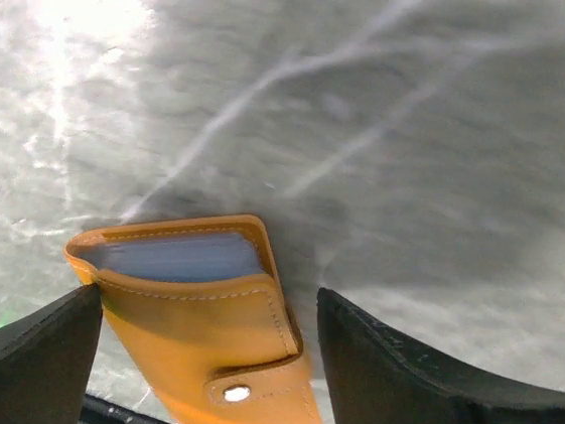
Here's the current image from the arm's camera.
<question>Give the straight-line distance between the card holder at pixel (207,332) and the tool tip. In m, please. Tell me briefly.</question>
<answer>The card holder at pixel (207,332) is 0.015 meters away.</answer>
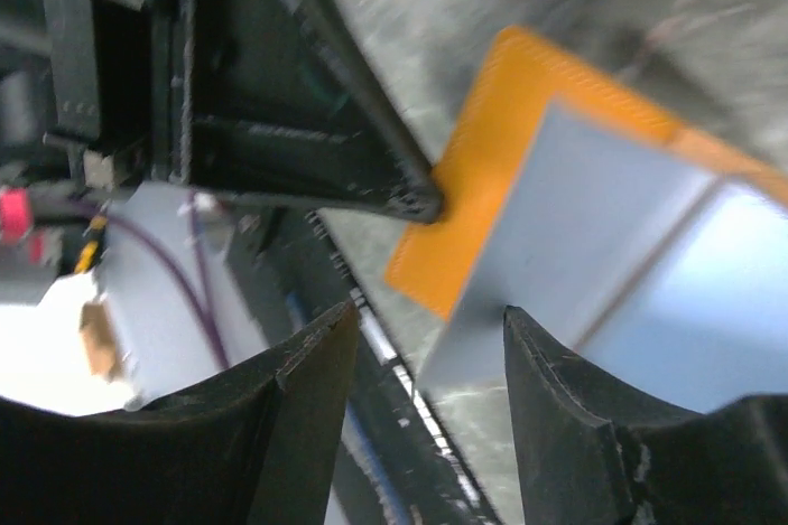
<question>Give the straight-line distance between the orange cover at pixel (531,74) and the tool tip. In m, please. Tell me briefly.</question>
<answer>The orange cover is 0.079 meters away.</answer>
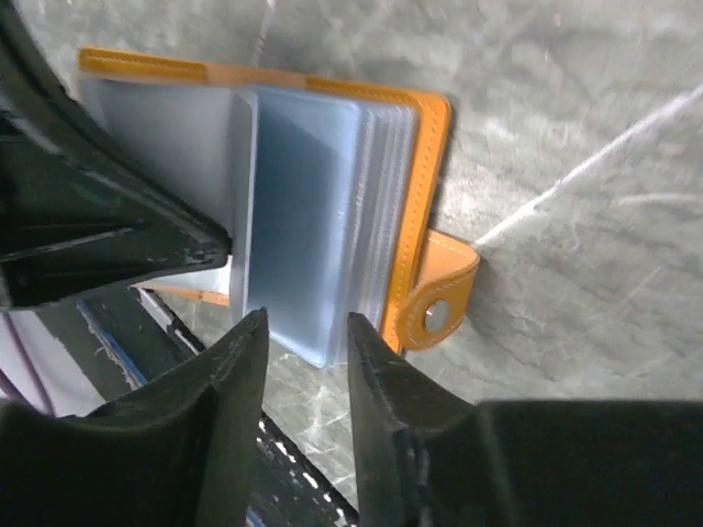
<question>Give the straight-line distance between the card holder at pixel (433,264) and the tool tip. In m, please. Tell me briefly.</question>
<answer>The card holder at pixel (433,264) is 0.047 meters away.</answer>
